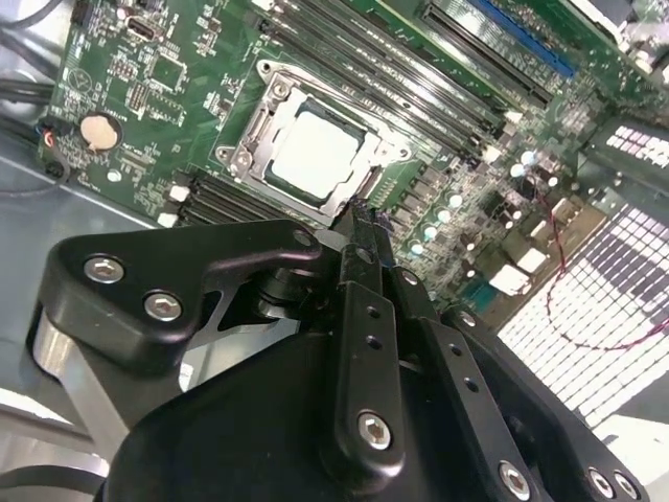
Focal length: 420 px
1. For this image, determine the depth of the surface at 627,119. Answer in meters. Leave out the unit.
0.233
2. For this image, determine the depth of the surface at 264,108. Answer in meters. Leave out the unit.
0.231
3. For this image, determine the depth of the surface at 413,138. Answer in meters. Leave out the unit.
0.248
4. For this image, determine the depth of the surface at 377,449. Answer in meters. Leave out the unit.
0.060
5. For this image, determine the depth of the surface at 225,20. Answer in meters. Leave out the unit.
0.214
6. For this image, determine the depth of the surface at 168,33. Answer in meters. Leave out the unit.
0.216
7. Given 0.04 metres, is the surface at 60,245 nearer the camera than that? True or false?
False.
